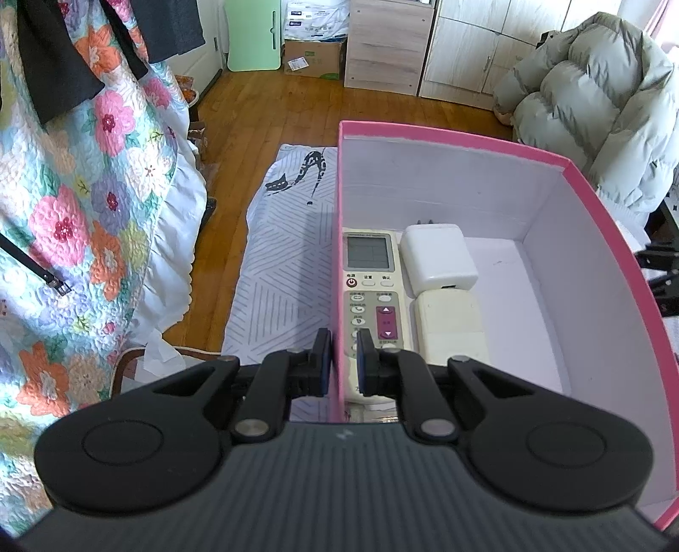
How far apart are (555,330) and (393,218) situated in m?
0.183

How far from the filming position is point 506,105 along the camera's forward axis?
1.044m

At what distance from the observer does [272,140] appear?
138.2 centimetres

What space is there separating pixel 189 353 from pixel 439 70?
6.088 feet

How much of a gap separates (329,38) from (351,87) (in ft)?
1.154

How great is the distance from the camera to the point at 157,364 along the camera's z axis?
0.776 m

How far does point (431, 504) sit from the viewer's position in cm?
3.6

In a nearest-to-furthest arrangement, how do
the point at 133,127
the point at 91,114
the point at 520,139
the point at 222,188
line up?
1. the point at 91,114
2. the point at 133,127
3. the point at 520,139
4. the point at 222,188

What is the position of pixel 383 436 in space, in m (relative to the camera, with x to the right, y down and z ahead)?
(0.008, 0.033, 0.054)

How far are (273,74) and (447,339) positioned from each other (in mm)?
2102

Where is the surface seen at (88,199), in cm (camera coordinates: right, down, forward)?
(-56.5, -14.2, 52.9)

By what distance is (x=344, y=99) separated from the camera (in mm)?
1627

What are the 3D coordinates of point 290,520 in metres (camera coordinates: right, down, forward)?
(-0.007, 0.037, 0.034)

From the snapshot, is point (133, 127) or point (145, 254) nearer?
point (133, 127)

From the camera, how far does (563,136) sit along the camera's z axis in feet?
2.305

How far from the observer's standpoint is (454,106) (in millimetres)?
1694

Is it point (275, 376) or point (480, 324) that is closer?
point (275, 376)

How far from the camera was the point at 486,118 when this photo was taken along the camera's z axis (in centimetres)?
166.2

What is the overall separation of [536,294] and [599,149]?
2.368 ft

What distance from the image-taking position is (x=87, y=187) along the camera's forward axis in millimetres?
526

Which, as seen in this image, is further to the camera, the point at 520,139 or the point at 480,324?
the point at 520,139

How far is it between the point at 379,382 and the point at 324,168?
27.7cm

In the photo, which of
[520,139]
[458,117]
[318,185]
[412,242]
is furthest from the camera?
[458,117]
